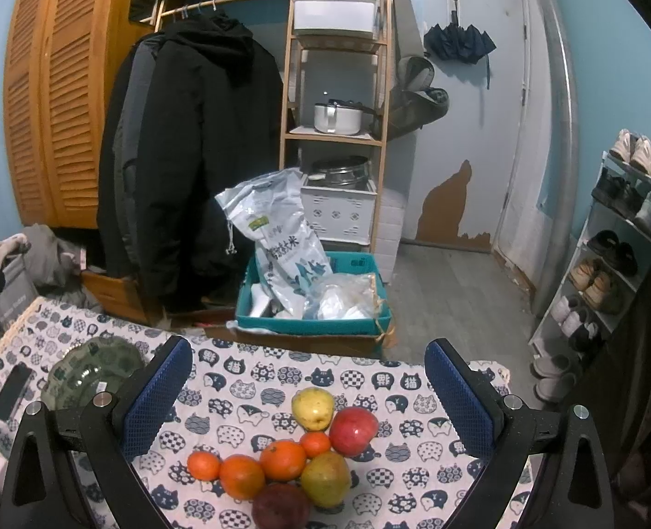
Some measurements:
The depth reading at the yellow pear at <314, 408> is fourteen inches.
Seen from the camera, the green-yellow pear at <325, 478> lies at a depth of eleven inches.
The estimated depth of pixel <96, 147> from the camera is twenty-three inches.
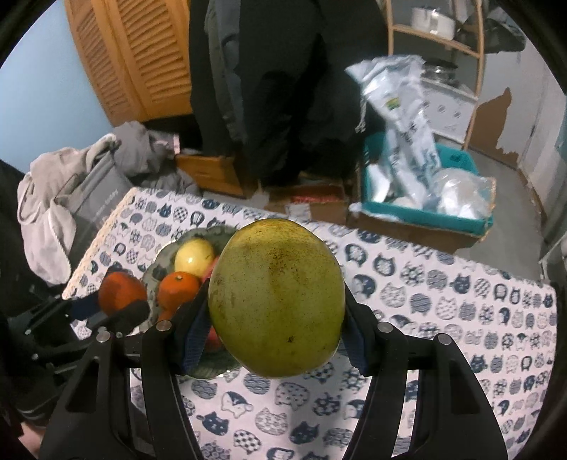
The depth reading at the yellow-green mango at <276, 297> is three inches.
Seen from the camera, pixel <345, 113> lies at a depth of seventeen inches.
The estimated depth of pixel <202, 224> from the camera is sixteen inches.
